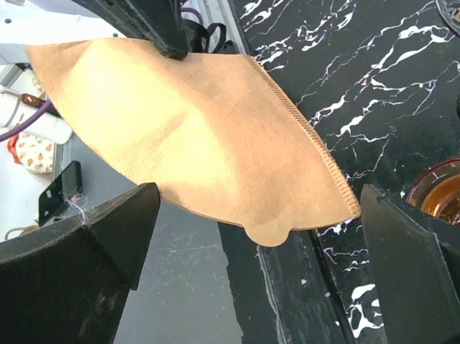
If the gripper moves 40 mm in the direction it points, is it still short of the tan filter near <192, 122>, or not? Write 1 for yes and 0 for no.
0

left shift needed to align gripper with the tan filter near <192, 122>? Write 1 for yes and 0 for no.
1

